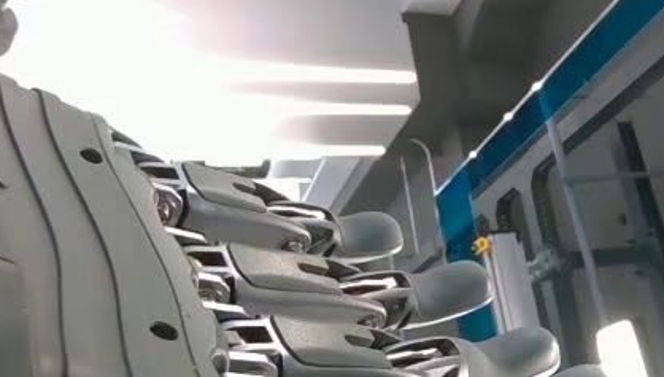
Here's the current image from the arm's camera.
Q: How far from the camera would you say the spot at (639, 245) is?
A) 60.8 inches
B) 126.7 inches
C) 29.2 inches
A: A
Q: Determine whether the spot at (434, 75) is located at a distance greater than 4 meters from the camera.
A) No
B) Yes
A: A
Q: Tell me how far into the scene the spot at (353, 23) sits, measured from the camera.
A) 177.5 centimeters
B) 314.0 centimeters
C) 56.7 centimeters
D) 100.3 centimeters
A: A
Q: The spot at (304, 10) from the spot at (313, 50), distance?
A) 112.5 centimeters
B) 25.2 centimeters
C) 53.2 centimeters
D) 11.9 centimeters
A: D
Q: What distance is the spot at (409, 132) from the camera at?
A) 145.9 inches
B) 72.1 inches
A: B
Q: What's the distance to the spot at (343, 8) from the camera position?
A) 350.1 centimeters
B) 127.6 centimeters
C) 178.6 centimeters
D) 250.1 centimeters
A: C
